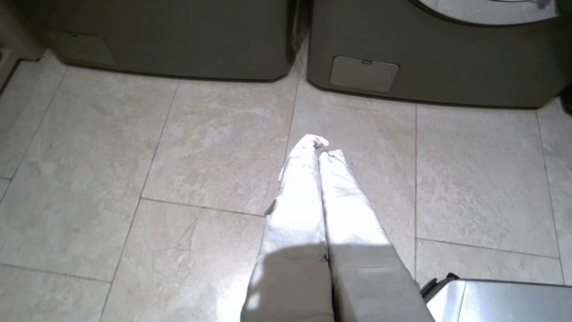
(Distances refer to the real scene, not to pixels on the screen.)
pixel x=433, y=74 ↔ pixel x=563, y=176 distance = 43.0 centimetres
pixel x=330, y=122 depth value = 96.9 centimetres
pixel x=433, y=74 camera distance = 89.0 centimetres
pixel x=499, y=64 depth value = 84.0 centimetres
closer to camera (pixel x=259, y=93 vs pixel x=179, y=212) = pixel x=179, y=212
3D distance between pixel x=293, y=83 and pixel x=179, y=212 = 46.4 centimetres
